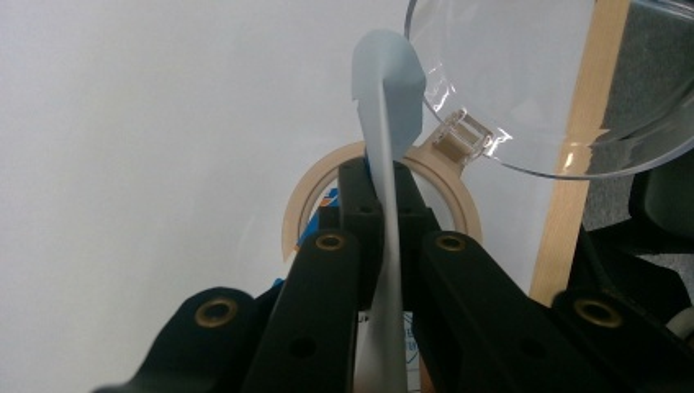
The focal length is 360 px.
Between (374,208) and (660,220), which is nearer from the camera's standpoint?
(374,208)

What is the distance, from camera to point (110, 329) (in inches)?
8.51

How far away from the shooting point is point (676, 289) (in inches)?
15.60

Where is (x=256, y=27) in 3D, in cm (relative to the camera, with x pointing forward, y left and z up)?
(25.0, 6.4, 12.0)

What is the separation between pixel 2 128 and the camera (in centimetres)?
22.9

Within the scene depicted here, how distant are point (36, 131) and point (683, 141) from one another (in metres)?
0.32

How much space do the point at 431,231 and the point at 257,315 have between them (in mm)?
46

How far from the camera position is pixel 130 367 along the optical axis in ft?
0.70

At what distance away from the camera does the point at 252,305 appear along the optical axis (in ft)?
0.21

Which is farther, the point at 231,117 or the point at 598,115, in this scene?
the point at 598,115

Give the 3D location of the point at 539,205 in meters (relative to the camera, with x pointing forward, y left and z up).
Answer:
(0.245, -0.133, -0.006)

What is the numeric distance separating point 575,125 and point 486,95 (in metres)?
0.07

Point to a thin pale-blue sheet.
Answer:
[385,123]

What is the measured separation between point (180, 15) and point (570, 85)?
0.28 m

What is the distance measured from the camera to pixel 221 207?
0.758 feet

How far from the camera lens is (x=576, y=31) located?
10.52 inches

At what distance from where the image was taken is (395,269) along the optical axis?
8.4 centimetres
